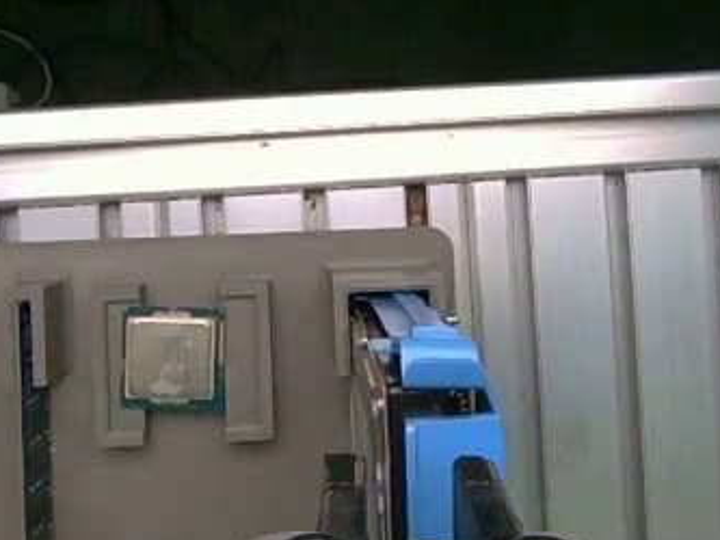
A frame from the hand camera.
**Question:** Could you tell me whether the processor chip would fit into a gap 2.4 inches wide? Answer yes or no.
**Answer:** yes

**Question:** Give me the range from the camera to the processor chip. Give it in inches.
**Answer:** 12 inches

